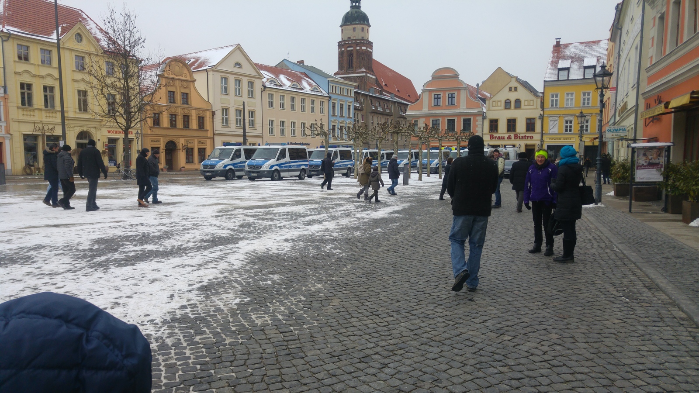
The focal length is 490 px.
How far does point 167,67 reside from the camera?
48625 millimetres

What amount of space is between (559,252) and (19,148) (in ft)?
133

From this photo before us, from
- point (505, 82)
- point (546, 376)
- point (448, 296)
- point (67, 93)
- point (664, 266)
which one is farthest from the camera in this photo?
point (505, 82)

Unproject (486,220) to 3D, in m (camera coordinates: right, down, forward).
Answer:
(1.71, 0.30, 6.12)

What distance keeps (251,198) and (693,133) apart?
1505cm

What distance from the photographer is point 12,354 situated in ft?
3.75

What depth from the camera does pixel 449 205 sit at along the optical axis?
16.9 meters

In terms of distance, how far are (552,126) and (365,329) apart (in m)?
59.8

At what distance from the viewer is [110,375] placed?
3.96 feet

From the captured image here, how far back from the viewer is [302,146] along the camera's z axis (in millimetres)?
33531

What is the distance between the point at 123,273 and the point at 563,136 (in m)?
59.6

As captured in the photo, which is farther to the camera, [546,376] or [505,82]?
[505,82]

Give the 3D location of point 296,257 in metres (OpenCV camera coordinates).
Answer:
(-0.87, 1.00, 8.05)

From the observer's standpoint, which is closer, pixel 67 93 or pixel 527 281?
pixel 527 281

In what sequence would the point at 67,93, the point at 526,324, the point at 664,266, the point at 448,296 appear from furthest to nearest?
the point at 67,93
the point at 664,266
the point at 448,296
the point at 526,324

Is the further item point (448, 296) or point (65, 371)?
point (448, 296)

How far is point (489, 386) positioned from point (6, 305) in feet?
10.7

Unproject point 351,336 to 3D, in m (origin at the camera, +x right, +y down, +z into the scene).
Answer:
(0.02, 1.32, 4.59)

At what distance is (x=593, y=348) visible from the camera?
4.32 meters

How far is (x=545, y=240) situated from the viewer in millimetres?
9102

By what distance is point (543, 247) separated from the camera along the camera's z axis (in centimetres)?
918

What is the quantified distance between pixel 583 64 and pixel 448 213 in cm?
5228

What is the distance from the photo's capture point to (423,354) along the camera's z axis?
418cm
